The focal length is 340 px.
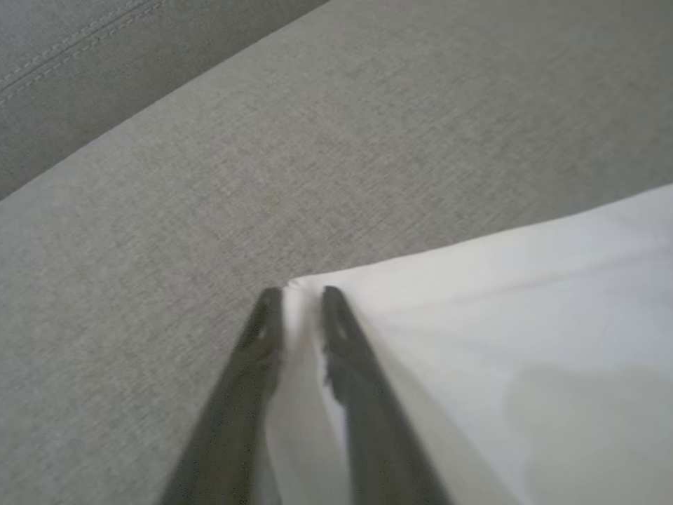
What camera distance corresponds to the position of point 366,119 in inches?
5.02

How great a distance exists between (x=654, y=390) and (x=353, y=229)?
8.8cm

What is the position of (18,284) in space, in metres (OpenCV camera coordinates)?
(-0.110, 0.011, 0.105)

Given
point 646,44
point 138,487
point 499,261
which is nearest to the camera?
point 138,487

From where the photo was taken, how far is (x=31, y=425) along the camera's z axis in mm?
85

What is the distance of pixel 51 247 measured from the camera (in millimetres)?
112

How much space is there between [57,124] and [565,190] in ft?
0.892

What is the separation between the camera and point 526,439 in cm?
8.4

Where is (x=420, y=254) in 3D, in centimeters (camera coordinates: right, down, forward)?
(2.5, 0.1, 10.6)

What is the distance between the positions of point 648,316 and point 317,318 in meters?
0.090

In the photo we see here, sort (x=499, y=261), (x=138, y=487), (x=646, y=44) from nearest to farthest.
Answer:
(x=138, y=487) < (x=499, y=261) < (x=646, y=44)

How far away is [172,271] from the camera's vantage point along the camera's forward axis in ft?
0.341

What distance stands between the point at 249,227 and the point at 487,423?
86 millimetres

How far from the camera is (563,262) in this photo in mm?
105

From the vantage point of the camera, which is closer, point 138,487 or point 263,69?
point 138,487

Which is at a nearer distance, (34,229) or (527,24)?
(34,229)

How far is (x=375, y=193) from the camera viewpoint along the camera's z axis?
11.4cm

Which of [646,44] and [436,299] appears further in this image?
[646,44]

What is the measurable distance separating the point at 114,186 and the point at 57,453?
90mm

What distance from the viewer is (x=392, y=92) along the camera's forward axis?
133 millimetres

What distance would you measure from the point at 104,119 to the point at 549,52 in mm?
249

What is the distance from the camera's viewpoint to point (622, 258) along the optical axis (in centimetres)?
10.5

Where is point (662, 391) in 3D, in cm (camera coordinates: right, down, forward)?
(8.2, 3.5, 8.9)
